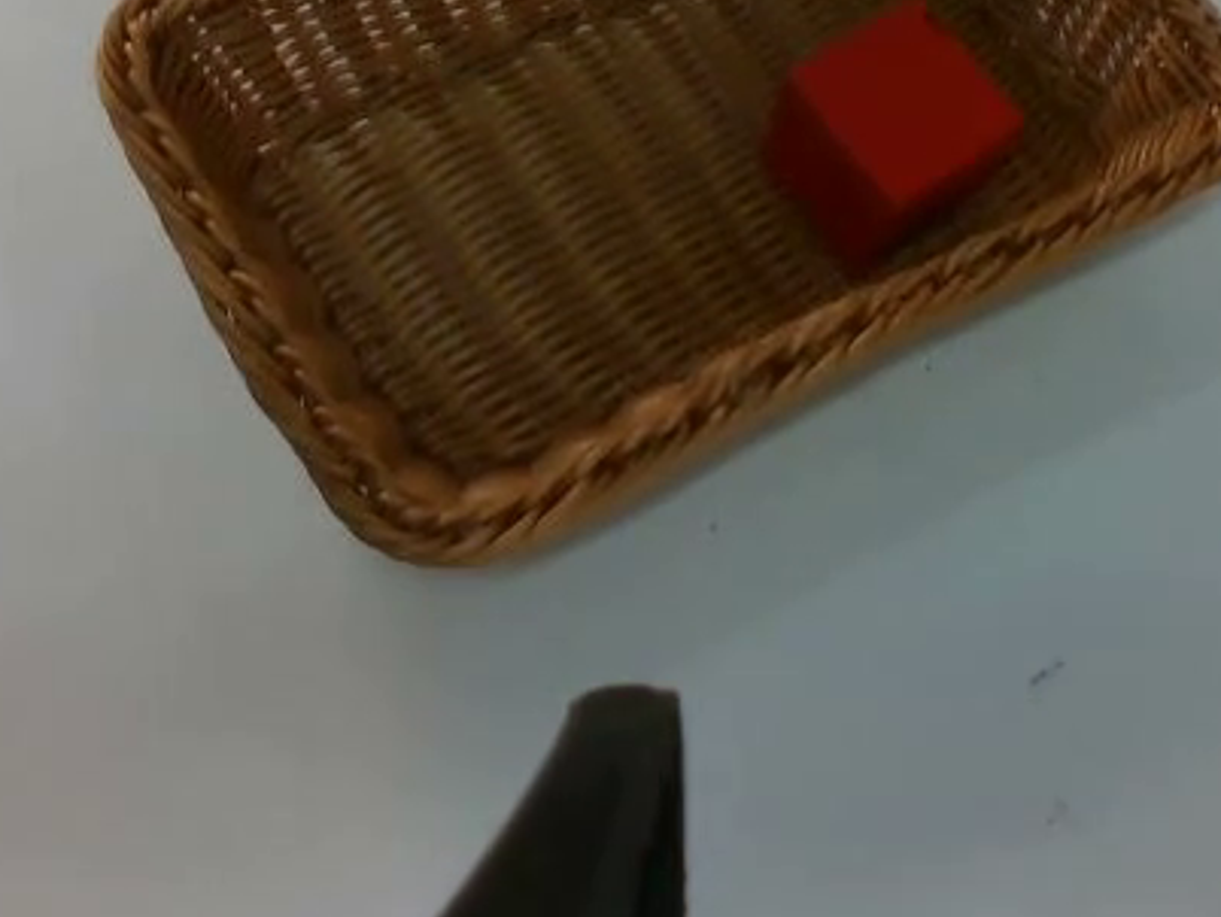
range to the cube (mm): 509
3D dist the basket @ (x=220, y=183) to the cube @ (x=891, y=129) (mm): 182
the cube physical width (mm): 65
